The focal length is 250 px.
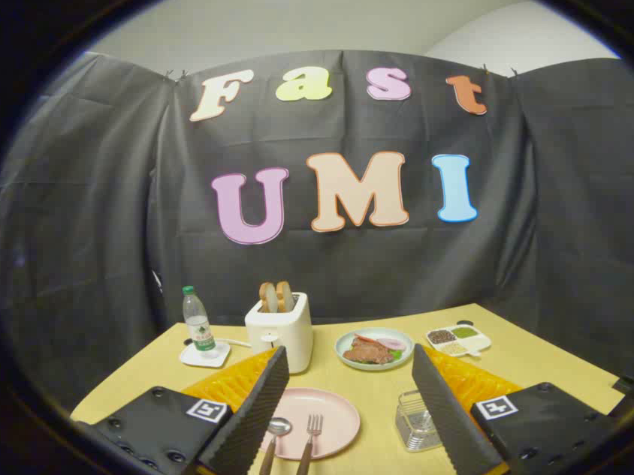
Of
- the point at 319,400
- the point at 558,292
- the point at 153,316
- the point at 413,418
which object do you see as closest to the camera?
the point at 413,418

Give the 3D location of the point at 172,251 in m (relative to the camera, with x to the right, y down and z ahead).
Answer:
(-0.597, 0.054, 0.883)

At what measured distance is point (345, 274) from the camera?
2.816 feet

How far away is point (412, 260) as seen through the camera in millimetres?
836

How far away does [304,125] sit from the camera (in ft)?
2.784

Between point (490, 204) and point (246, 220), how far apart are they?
0.926 meters

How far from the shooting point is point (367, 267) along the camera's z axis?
85.1cm

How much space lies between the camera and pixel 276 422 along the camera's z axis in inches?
12.05

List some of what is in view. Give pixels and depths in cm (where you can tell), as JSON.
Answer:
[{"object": "yellow table", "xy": [544, 363], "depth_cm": 30.5}, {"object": "toaster", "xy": [279, 335], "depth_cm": 47.6}, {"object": "plated meal", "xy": [373, 348], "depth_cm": 52.5}, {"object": "wire cutlery holder", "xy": [415, 422]}]

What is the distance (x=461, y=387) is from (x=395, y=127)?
96.4 centimetres

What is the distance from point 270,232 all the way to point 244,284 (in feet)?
0.793

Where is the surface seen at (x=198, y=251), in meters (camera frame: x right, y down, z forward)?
(-0.469, 0.056, 0.890)

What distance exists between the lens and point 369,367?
0.472m

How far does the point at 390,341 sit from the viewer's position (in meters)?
0.588

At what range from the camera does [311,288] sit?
2.851 ft

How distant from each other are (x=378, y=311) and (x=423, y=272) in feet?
0.774

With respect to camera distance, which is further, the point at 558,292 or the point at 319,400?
the point at 558,292

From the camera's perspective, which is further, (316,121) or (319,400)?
(316,121)
